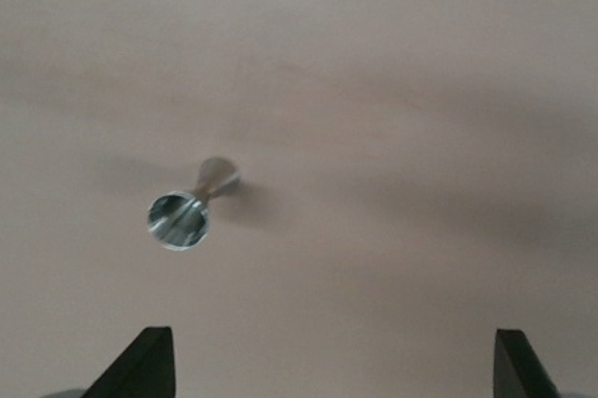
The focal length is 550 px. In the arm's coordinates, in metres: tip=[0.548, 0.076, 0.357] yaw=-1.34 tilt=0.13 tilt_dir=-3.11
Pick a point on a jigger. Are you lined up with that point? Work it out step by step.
Jigger: pixel (177, 213)
Where the gripper would land: (366, 140)
Offset right in the picture: about -0.150 m
Offset up in the picture: about -0.040 m
Picture right, in the arm's axes = (cos(yaw), sin(yaw)) = (cos(-1.34), sin(-1.34)) = (0.229, -0.973)
Picture up, in the arm's axes = (-sin(yaw), cos(yaw)) = (0.973, 0.229)
Move = offset right * picture right + offset up * picture up = -0.150 * (0.229, -0.973) + (-0.040) * (0.973, 0.229) = (-0.073, 0.137) m
Target = tip + move = (0.548, 0.076) + (-0.073, 0.137) = (0.475, 0.213) m
Length of the move = sqrt((-0.073)^2 + 0.137^2) = 0.155 m
Lined up (within 0.02 m)? 0.155 >= 0.02, so no
